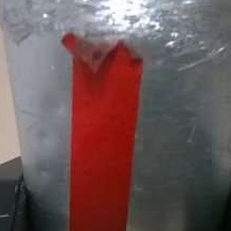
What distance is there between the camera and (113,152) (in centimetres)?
6.3

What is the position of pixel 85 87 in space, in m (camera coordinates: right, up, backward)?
(-0.004, 0.004, -0.061)

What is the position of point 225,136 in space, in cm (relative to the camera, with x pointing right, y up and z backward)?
(1.7, -0.3, -6.8)

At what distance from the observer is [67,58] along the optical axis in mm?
61

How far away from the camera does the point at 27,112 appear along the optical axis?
6.8cm

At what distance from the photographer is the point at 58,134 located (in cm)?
6.5

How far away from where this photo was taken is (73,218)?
0.07 metres

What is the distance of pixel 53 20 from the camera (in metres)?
0.06

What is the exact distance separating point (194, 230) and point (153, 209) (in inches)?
0.41

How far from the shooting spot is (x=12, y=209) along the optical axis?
0.231 ft

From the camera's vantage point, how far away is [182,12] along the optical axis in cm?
6.0

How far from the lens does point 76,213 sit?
0.07 m

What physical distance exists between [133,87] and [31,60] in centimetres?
1.6

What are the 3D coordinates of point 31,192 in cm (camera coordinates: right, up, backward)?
(-1.5, -1.4, -7.4)
